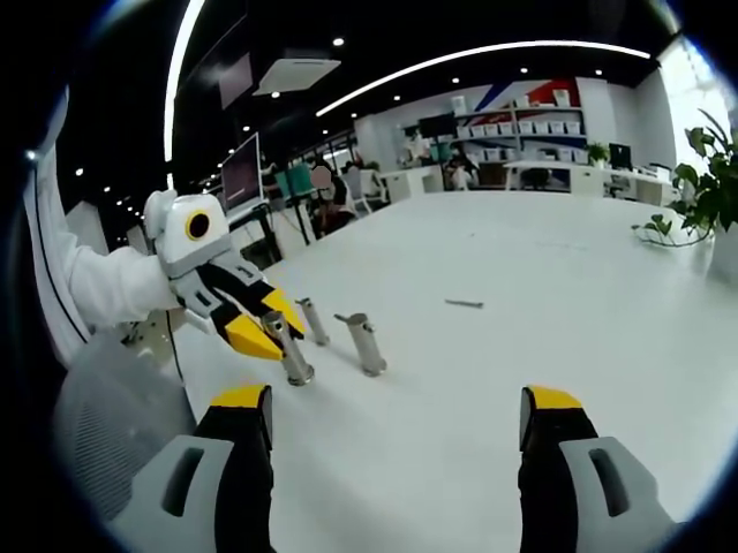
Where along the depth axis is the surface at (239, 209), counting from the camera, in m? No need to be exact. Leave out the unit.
0.76
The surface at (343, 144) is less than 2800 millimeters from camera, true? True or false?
False
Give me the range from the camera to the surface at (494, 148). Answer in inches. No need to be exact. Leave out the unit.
171
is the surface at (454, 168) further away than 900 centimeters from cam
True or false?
False
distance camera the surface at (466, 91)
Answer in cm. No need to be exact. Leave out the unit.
409
